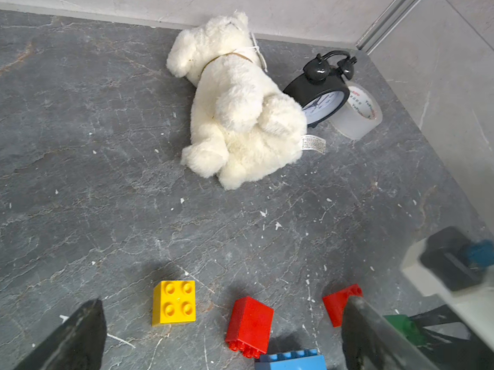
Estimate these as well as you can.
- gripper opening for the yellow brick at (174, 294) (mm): 38
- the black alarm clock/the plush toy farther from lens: black alarm clock
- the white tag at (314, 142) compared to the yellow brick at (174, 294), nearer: yellow brick
